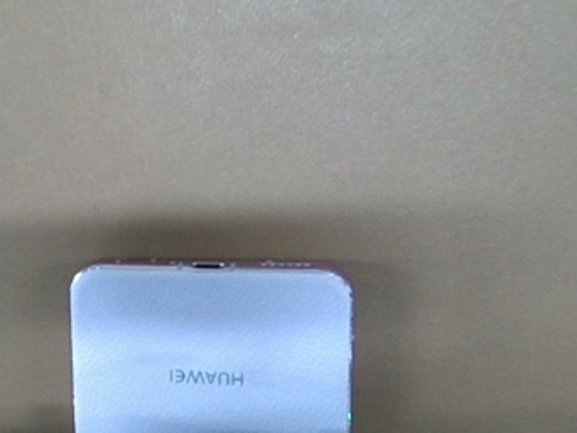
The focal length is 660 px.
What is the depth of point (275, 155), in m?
0.18
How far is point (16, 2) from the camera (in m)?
0.18
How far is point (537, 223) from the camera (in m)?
0.17
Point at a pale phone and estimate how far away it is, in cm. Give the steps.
Pixel: (215, 363)
Edge pixels: (75, 418), (350, 418)
Size in the image = 350 − 75 = 275 px
Physical size ≈ 7.3 cm
Depth = focal length × physical size ÷ size in the image = 660 × 7.3 ÷ 275 = 17.5 cm
